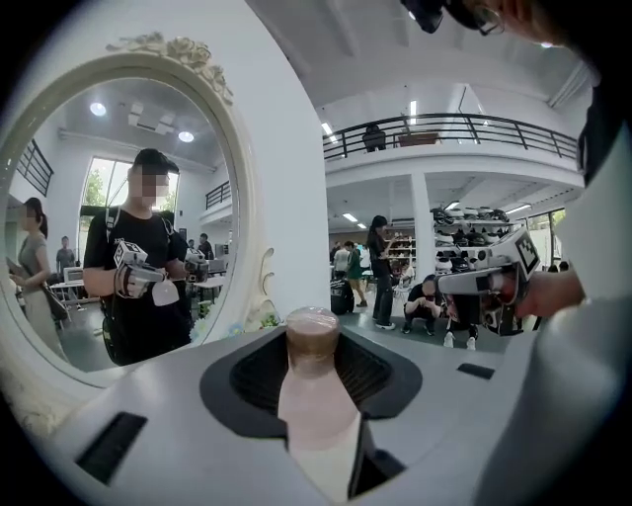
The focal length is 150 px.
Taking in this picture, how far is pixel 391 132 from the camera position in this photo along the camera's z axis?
2.244 m

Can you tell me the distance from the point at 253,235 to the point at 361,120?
526.4 centimetres

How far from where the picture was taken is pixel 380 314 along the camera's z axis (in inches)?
71.63

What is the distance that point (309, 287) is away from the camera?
0.571m

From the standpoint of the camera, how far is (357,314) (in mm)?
2367

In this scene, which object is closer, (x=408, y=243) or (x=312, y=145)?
(x=312, y=145)

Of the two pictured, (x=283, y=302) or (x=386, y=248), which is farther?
(x=386, y=248)

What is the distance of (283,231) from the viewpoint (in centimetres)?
43.8

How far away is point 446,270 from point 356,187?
204.9 centimetres

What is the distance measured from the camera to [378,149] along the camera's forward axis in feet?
7.761

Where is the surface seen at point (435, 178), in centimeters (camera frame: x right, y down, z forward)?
(200.9, -124.8, 190.3)

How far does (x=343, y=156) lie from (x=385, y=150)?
0.819m

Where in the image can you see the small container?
[316, 420]

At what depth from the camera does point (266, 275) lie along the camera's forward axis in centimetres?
35.6

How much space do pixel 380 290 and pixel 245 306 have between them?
1956 mm

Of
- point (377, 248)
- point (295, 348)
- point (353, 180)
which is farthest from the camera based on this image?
point (353, 180)

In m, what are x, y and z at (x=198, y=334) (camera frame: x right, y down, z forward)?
(-0.215, 0.151, 0.217)

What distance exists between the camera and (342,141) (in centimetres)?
252.7
